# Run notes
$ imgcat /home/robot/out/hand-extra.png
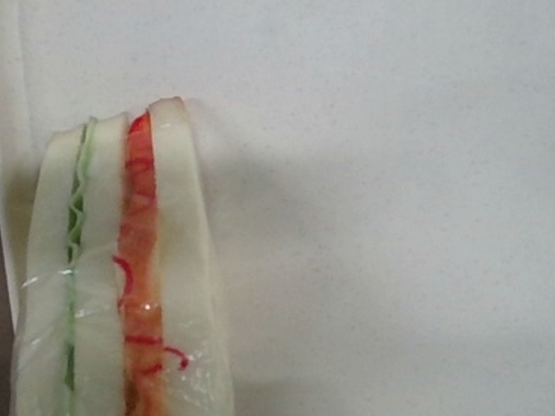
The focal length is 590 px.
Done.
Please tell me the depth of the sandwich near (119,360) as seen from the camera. 5.5 in from the camera.
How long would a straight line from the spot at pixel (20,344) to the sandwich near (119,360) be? Roughly 1.1 in.
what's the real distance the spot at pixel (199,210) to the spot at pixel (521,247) Around 4.3 in, point to point.
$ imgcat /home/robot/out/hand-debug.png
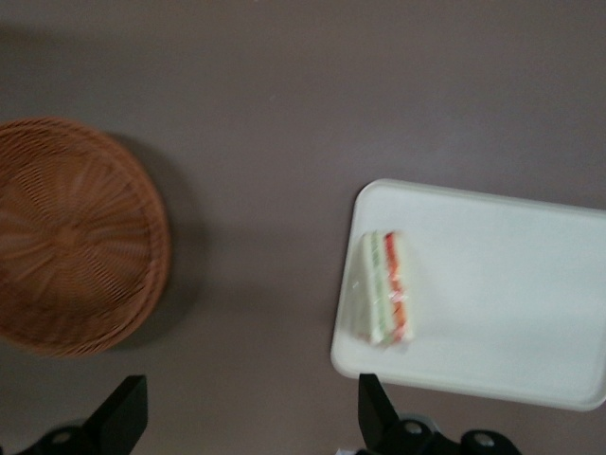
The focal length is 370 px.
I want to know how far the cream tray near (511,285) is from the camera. That's 19.1 in.
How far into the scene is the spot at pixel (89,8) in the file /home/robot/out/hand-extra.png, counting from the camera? That's 7.3 in.
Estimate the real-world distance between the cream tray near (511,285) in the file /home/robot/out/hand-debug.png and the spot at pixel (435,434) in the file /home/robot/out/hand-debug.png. approx 17.8 in
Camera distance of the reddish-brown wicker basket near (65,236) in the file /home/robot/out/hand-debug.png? The depth is 19.0 in.
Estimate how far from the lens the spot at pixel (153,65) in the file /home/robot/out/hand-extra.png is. Around 7.5 in.
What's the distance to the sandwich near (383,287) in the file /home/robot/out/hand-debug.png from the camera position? 16.9 in.
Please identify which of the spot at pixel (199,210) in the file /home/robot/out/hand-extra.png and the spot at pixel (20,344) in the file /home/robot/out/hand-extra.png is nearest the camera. The spot at pixel (20,344) in the file /home/robot/out/hand-extra.png is closer to the camera.
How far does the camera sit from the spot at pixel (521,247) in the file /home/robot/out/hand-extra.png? Close to 8.2 in.
